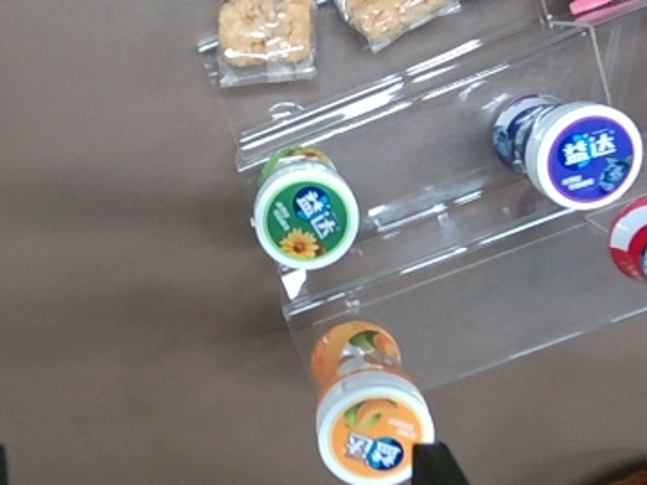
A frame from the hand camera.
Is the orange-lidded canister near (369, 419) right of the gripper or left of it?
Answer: right
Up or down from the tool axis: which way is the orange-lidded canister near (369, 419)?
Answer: down
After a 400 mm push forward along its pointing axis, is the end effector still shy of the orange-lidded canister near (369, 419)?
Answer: no
